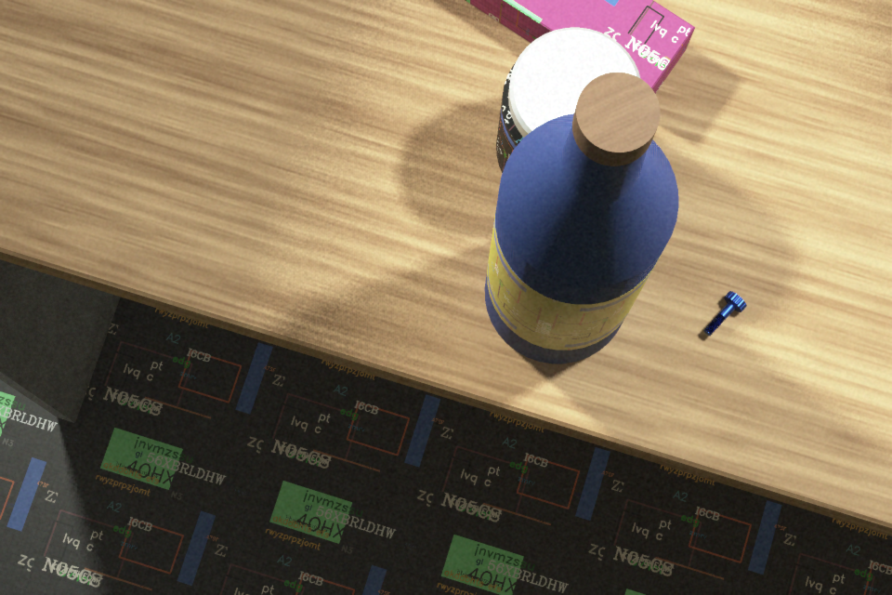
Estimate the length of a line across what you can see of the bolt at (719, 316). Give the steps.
True size ≈ 2.6 cm
Opposite edges: (704, 332), (740, 296)
Size in pixels = sqrt((740 - 704)^2 + (332 - 296)^2) = 51 px
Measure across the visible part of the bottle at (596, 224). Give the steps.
True size ≈ 7.4 cm
Opposite edges: (502, 172), (657, 259)
Size in pixels = sqrt((657 - 502)^2 + (259 - 172)^2) = 178 px
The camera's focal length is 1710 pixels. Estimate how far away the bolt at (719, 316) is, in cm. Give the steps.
Depth = focal length * true size / size in pixels = 1710 * 2.6 / 51 = 87.2 cm
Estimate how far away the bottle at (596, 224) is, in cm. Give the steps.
Depth = focal length * true size / size in pixels = 1710 * 7.4 / 178 = 71.1 cm
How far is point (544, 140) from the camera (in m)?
0.696
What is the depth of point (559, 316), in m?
0.775
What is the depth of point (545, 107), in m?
0.816
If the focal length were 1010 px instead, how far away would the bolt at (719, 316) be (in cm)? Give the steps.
Depth = focal length * true size / size in pixels = 1010 * 2.6 / 51 = 51.5 cm
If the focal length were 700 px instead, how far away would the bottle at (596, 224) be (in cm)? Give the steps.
Depth = focal length * true size / size in pixels = 700 * 7.4 / 178 = 29.1 cm
